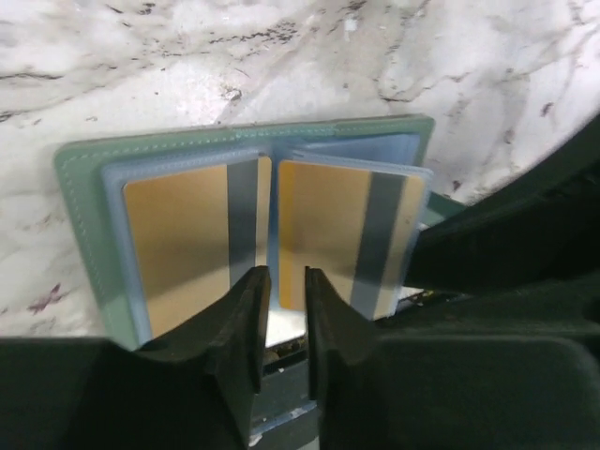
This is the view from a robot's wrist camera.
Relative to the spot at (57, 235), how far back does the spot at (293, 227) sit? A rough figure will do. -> 0.03 m
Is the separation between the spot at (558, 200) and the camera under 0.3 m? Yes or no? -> yes
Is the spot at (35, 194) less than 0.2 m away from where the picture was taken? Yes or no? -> yes
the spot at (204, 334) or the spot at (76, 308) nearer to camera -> the spot at (204, 334)
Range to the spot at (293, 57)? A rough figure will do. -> 0.13 m
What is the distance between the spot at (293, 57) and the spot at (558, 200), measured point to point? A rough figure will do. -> 0.11 m
